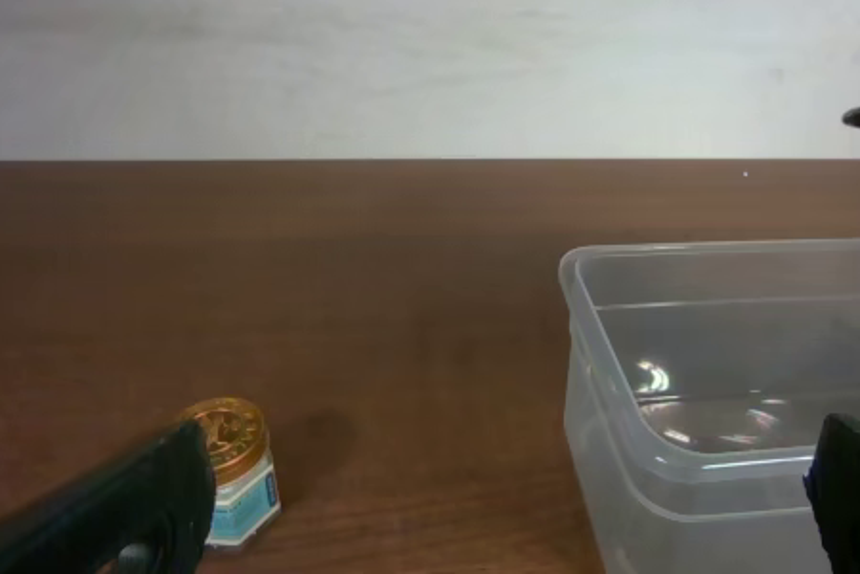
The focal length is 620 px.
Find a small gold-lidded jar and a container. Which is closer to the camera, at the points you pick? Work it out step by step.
Small gold-lidded jar: at (230, 418), depth ≈ 24.9 cm
Container: at (742, 337), depth ≈ 33.2 cm
Depths: 24.9 < 33.2
Closer: small gold-lidded jar
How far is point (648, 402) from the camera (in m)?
0.345
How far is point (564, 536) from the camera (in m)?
0.274
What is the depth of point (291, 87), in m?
0.568
